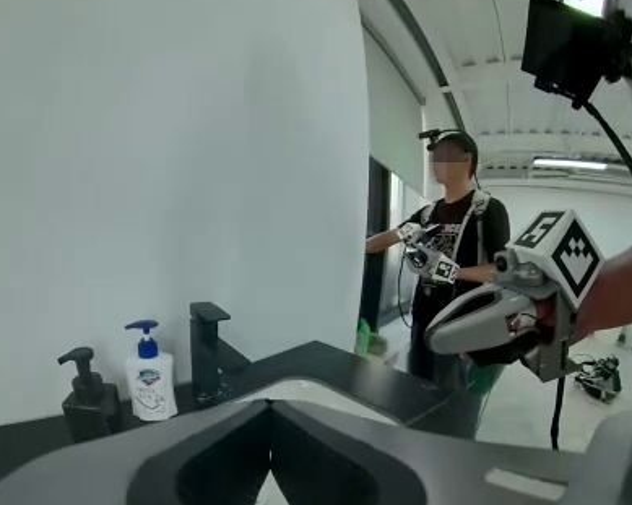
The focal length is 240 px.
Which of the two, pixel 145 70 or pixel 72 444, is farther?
pixel 145 70

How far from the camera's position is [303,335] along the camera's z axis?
0.693 m

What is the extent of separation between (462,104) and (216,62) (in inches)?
110.45

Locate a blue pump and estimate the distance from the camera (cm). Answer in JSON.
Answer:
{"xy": [147, 348], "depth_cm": 29.0}

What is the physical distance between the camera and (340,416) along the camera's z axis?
8.3cm

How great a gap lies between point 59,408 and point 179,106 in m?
0.576

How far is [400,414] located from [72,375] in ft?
1.897

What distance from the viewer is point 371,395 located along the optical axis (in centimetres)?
45.5

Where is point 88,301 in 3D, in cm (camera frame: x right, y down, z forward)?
(-34.6, 6.6, 27.4)

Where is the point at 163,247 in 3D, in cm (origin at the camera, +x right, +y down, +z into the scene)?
(-26.3, -1.4, 37.6)

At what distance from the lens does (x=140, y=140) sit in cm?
33.4

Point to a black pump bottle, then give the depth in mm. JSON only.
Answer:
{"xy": [91, 397], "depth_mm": 220}

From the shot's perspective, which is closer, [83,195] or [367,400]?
[83,195]

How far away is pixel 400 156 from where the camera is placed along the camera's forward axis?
5.789 feet

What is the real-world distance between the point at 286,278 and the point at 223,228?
0.223 meters

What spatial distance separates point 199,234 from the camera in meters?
0.431

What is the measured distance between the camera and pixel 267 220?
0.565m

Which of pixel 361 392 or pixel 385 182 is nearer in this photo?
pixel 361 392

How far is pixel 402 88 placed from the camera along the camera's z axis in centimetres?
181.7
